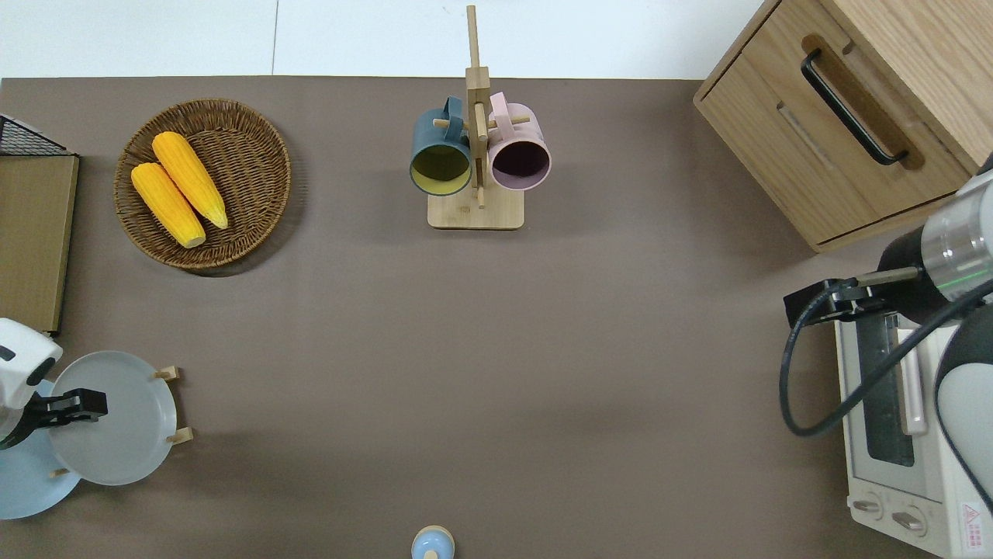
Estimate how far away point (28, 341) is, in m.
0.54
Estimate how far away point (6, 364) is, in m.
0.52
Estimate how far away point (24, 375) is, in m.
0.52
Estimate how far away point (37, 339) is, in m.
0.54
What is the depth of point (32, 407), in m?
0.56
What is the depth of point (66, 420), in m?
0.63
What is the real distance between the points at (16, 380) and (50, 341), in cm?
4.6
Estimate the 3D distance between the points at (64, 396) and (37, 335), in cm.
13.4
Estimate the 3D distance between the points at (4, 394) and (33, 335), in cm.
6.3
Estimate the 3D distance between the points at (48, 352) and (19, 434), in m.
0.10
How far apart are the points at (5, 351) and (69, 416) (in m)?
0.15
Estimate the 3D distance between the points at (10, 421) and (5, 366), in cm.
5.3
